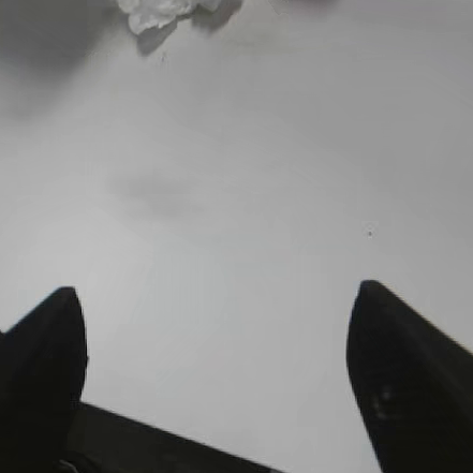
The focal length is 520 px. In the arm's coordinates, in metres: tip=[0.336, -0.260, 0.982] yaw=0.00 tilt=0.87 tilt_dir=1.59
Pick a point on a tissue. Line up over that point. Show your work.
Tissue: at (168, 0)
Where the gripper would land: (223, 410)
Offset right in the picture ~ -0.036 m
Offset up in the picture ~ 0.287 m
Picture right, in the arm's axes = (cos(yaw), sin(yaw)) = (cos(0.00), sin(0.00)) = (1.000, 0.000)
Picture up, in the arm's axes = (-sin(yaw), cos(yaw)) = (0.000, 1.000)
Move = offset right * picture right + offset up * picture up = -0.036 * (1.000, 0.000) + 0.287 * (0.000, 1.000) = (-0.036, 0.287) m
Goal = tip + move = (0.336, -0.260) + (-0.036, 0.287) = (0.300, 0.027) m
Distance to move = sqrt((-0.036)**2 + 0.287**2) = 0.289 m
Lined up already (within 0.02 m)? 0.289 >= 0.02, so no
